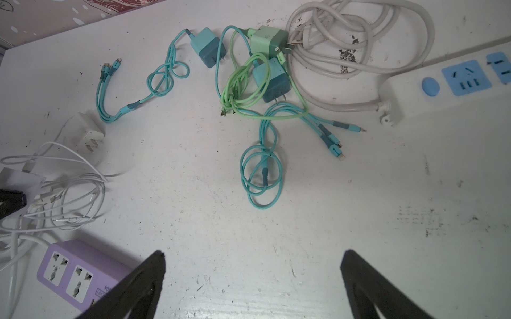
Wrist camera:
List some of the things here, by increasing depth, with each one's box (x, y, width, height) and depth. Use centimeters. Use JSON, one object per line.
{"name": "purple power strip", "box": [37, 240, 95, 72], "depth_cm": 23.9}
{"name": "teal charging cable", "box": [240, 102, 126, 107], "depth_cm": 24.0}
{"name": "green charging cable", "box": [215, 25, 94, 95], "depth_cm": 24.5}
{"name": "teal charger", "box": [252, 57, 38, 46], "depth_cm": 24.6}
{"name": "white charging cable", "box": [286, 0, 149, 112], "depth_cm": 25.0}
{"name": "green charger", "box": [246, 26, 48, 33], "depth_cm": 25.1}
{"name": "teal charger", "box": [188, 27, 38, 41], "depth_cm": 28.8}
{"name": "teal charging cable", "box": [96, 29, 97, 94], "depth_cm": 31.9}
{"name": "white charger", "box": [62, 112, 43, 42], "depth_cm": 33.5}

